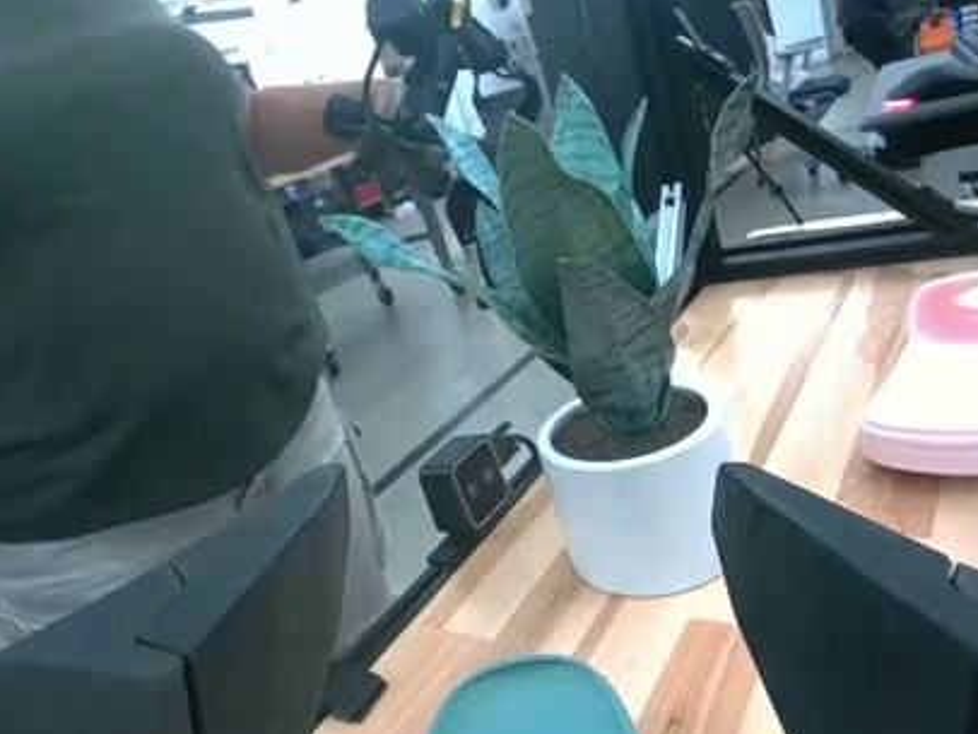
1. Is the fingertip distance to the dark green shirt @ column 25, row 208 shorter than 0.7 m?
yes
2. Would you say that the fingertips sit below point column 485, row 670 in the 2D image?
no
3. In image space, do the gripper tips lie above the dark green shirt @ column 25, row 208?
no
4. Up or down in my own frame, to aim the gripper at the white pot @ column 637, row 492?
down
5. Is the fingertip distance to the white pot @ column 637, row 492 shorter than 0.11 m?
no
